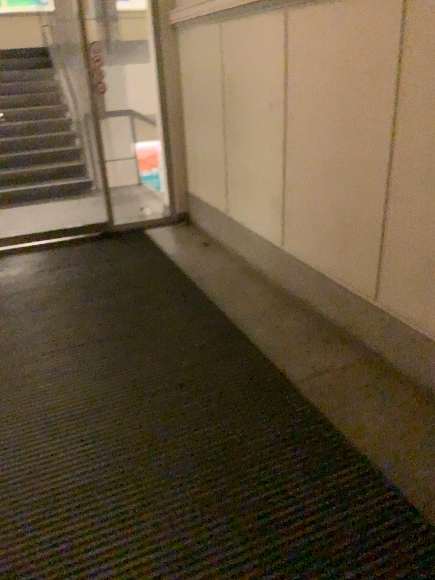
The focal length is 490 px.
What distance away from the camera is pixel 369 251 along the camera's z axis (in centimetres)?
235

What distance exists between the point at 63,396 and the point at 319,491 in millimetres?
1286

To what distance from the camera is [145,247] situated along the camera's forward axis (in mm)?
4266

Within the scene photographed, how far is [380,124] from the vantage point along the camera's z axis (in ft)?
6.97

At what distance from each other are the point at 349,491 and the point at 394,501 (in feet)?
0.51

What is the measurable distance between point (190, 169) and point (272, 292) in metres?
1.84

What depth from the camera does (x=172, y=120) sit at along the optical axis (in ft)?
15.3

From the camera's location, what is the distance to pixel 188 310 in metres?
3.13

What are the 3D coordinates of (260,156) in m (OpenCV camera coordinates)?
(0.29, -0.84, 3.22)

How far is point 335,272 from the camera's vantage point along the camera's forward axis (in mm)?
2674

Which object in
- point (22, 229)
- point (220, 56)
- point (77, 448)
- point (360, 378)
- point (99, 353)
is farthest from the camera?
point (22, 229)

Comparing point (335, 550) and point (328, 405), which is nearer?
point (335, 550)

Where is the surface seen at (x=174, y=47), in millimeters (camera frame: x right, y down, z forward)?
(-380, -2135, 4395)

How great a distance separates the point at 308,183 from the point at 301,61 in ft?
2.09

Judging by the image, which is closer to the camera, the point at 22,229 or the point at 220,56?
the point at 220,56

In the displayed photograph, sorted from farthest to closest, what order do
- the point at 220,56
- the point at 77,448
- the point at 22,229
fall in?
the point at 22,229
the point at 220,56
the point at 77,448

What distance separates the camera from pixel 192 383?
2420 mm

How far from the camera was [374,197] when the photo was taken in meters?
2.25

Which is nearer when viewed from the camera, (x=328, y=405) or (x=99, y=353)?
(x=328, y=405)

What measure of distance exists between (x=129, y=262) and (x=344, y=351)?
6.57ft

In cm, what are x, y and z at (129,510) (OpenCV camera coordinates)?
(-31, 81, 174)

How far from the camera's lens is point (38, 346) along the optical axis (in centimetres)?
281

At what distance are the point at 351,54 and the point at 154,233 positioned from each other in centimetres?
272
